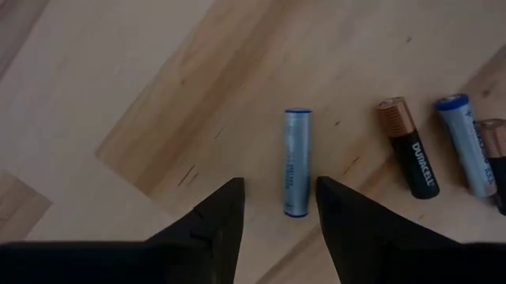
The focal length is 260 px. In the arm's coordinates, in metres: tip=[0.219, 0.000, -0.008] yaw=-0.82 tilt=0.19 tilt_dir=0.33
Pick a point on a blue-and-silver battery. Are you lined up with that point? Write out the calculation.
Blue-and-silver battery: pixel (298, 161)
Where the gripper would land: (278, 188)
Error right in the image ~ 0.007 m
Error up in the image ~ 0.013 m
Image right, in the arm's axes = (cos(yaw), sin(yaw)) = (cos(-0.82), sin(-0.82)) = (0.682, -0.731)
Image up, in the arm's axes = (-sin(yaw), cos(yaw)) = (0.731, 0.682)
Move = error right * image right + error up * image up = 0.007 * (0.682, -0.731) + 0.013 * (0.731, 0.682) = (0.014, 0.004) m
New position = tip + move = (0.219, 0.000) + (0.014, 0.004) = (0.233, 0.004) m
Length of the move = sqrt(0.014**2 + 0.004**2) = 0.015 m
Lined up (within 0.02 m)? 0.015 < 0.02, so yes
